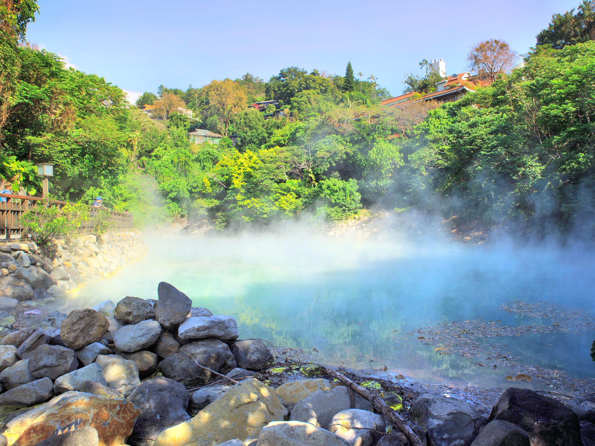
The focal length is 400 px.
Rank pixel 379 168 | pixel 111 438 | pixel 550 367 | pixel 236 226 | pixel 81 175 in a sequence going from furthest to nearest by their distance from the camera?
pixel 236 226 > pixel 379 168 > pixel 81 175 > pixel 550 367 > pixel 111 438

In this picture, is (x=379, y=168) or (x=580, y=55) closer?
(x=580, y=55)

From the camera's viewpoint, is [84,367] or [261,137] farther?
[261,137]

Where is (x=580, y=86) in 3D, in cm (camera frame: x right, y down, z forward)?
(953, -462, 1328)

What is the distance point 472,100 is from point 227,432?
2365cm

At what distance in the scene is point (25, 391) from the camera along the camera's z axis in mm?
3655

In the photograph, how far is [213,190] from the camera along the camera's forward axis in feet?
99.8

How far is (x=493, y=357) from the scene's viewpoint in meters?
5.27

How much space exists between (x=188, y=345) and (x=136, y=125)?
99.8 feet

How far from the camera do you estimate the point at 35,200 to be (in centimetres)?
941

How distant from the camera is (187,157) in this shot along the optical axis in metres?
35.0

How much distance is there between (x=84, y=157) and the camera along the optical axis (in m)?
17.5

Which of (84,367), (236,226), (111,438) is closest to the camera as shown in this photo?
(111,438)

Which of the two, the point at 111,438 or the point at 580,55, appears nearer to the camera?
the point at 111,438

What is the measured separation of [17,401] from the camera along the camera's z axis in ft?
11.9

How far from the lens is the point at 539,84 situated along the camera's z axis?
50.3 feet

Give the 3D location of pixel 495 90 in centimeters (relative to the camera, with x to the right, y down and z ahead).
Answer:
(1016, -679, 2031)

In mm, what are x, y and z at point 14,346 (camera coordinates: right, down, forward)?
(-2933, 1288, 4294)

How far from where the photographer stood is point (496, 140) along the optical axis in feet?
56.0

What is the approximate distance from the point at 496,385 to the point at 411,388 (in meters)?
0.97

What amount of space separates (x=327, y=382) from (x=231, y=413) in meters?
1.12

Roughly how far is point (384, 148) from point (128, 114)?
53.6ft

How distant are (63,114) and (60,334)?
14.0 m
